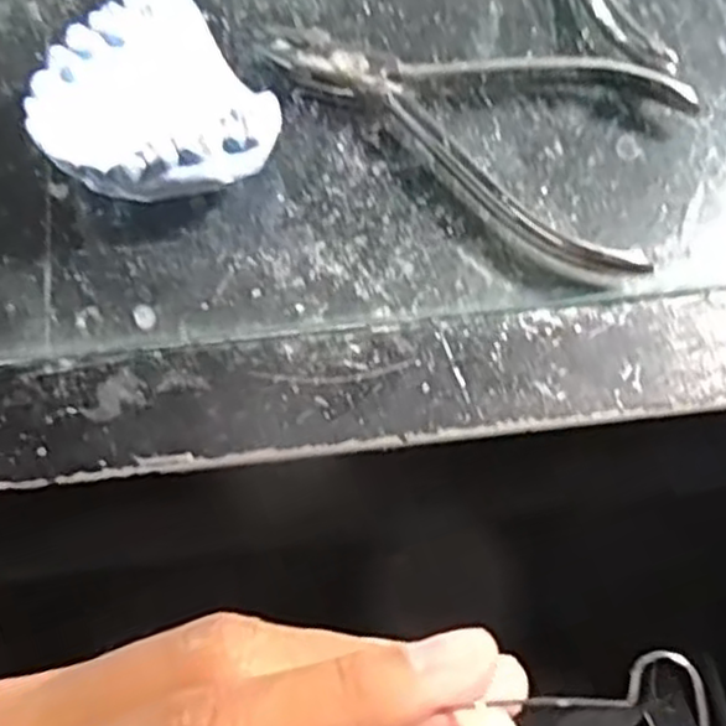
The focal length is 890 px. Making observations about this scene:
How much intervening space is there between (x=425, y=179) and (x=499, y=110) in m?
0.031

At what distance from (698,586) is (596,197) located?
202mm

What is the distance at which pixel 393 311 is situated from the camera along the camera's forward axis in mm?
236

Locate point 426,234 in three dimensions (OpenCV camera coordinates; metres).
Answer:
(0.018, -0.035, 0.245)

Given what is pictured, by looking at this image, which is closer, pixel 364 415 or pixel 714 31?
pixel 364 415

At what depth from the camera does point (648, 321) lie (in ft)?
0.779

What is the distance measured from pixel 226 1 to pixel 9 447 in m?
0.145

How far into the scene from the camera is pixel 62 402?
0.736ft

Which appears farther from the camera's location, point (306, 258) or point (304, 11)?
point (304, 11)

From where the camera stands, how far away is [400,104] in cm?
24.5

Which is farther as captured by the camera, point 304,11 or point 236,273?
point 304,11

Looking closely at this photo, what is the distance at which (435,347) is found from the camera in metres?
0.234

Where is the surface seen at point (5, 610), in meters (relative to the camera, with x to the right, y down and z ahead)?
(-0.205, 0.142, 0.517)

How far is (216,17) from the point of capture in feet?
0.860

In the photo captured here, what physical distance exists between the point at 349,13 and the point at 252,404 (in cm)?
12.5

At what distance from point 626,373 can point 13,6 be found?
206 mm

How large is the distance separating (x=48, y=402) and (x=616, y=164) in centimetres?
16.7

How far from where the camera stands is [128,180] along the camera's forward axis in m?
0.218

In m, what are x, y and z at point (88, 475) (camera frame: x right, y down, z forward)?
(-0.067, 0.027, 0.218)

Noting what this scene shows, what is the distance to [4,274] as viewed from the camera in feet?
0.767

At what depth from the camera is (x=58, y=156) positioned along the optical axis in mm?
216
